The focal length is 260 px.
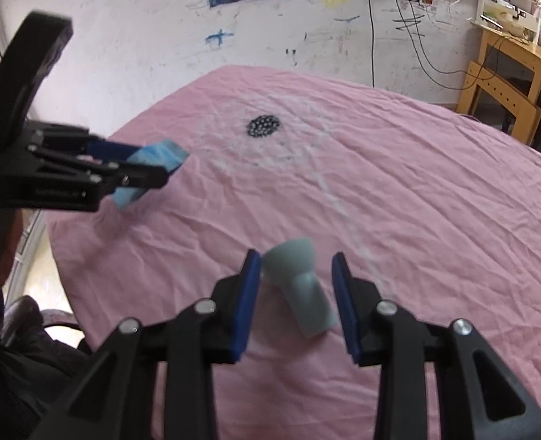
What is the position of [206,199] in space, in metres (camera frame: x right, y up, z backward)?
(-0.051, 0.016, -0.199)

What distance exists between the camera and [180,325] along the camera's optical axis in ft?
0.24

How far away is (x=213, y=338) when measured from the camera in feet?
0.23

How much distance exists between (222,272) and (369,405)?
0.12m

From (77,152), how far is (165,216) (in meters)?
0.10

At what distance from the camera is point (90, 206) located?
0.385 feet

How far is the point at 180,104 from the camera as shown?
0.33 meters

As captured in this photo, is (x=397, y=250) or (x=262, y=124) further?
(x=262, y=124)

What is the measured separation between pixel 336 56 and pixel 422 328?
1.50 metres

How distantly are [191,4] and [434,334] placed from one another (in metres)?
1.50

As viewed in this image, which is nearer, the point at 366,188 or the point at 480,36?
the point at 366,188

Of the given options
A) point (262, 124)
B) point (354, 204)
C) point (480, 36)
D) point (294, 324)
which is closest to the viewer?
point (294, 324)

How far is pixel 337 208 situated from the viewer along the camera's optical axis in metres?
0.17

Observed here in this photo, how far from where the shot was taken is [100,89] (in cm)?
123.6

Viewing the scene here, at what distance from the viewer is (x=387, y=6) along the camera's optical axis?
90.8 centimetres

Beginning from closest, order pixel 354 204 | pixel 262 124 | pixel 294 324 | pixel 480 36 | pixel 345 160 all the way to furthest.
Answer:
pixel 294 324 → pixel 354 204 → pixel 345 160 → pixel 262 124 → pixel 480 36

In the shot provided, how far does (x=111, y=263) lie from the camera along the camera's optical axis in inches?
6.78

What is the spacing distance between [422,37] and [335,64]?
22.83 inches

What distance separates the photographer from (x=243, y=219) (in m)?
0.18

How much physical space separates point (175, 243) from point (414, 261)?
0.524 feet

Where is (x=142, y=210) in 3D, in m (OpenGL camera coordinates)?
(-0.111, 0.006, -0.203)

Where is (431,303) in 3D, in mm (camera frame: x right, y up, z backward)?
(90, -50, -121)

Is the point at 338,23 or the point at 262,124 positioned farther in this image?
the point at 338,23
